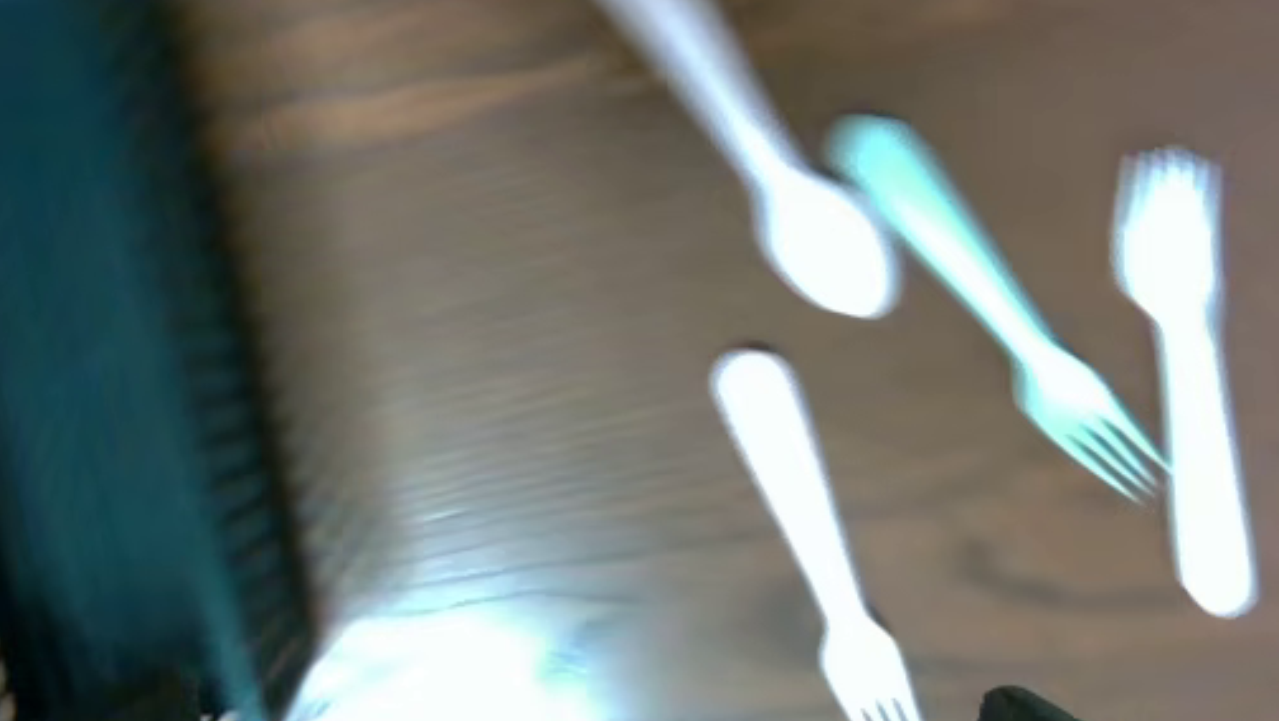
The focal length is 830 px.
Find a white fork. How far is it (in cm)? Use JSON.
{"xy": [1171, 270], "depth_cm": 29.0}
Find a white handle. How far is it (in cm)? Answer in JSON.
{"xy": [752, 384], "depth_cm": 29.5}
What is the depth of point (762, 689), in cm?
30.7
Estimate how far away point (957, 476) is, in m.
0.298
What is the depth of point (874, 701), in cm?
30.7
